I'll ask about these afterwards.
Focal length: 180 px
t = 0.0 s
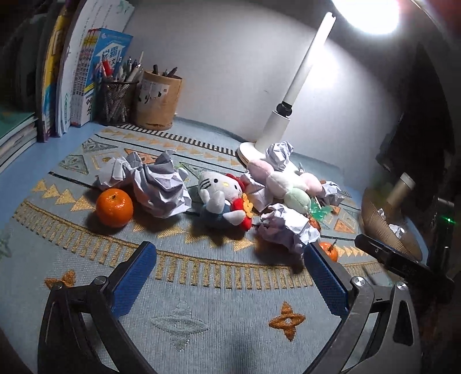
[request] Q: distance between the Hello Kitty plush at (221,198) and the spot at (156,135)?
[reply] approximately 0.245 meters
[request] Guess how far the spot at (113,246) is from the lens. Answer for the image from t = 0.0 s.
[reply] approximately 0.134 meters
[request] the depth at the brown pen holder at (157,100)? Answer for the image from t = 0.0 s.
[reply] approximately 0.305 meters
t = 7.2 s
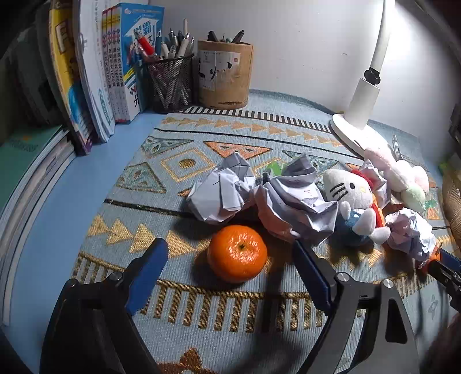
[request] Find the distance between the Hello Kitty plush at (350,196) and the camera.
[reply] approximately 0.131 meters
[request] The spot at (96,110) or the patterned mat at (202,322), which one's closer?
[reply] the patterned mat at (202,322)
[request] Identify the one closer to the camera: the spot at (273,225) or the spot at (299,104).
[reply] the spot at (273,225)
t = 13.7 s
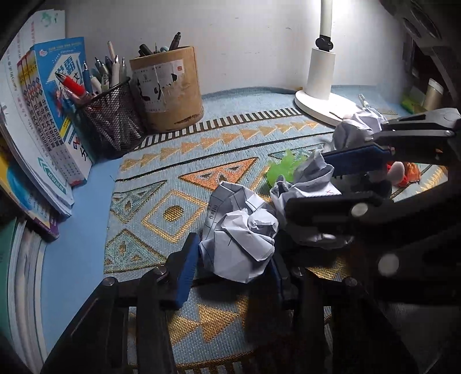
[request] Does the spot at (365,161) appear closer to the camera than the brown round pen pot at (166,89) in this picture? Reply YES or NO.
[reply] YES
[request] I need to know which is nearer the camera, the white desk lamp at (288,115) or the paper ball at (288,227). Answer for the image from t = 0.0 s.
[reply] the paper ball
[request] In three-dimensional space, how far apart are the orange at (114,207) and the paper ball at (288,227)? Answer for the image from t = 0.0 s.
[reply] approximately 0.170 meters
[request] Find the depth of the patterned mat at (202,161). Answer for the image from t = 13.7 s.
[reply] approximately 0.196 meters
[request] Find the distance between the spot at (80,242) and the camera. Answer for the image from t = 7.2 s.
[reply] approximately 0.120 meters
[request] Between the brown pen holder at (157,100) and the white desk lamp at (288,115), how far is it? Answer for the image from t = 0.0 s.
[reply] approximately 0.289 meters
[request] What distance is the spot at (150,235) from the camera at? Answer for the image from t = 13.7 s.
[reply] approximately 0.140 meters
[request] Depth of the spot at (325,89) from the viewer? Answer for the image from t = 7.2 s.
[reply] approximately 0.298 meters
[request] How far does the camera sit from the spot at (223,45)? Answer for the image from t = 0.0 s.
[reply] approximately 0.314 meters
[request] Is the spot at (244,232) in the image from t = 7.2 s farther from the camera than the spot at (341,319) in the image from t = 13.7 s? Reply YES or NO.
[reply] YES
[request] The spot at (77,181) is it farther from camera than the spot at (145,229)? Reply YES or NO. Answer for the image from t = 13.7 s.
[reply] YES
